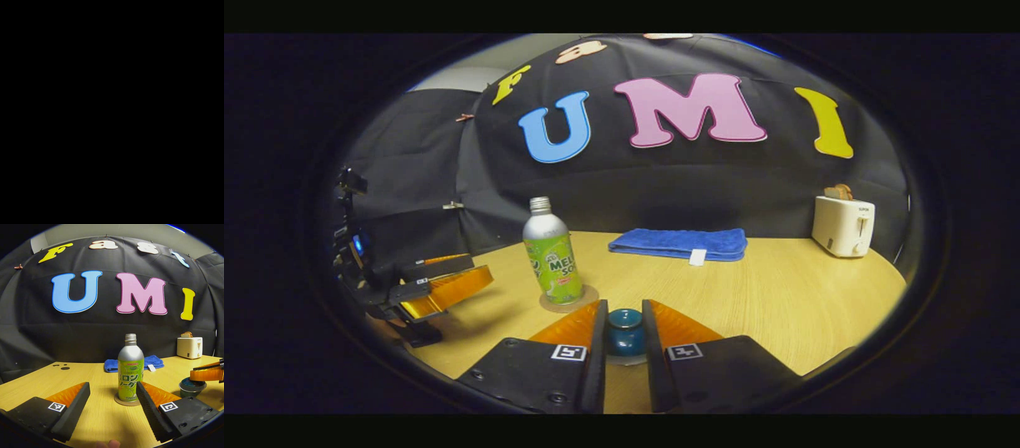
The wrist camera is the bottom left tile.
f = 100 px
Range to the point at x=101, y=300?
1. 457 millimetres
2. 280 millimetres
1
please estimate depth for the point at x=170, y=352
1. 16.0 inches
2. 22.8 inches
2
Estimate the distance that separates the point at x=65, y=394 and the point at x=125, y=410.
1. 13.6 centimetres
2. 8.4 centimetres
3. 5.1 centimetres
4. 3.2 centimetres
1
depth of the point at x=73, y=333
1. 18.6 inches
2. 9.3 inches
1
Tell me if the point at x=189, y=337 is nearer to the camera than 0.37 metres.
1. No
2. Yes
1
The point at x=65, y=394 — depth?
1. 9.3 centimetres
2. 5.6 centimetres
1
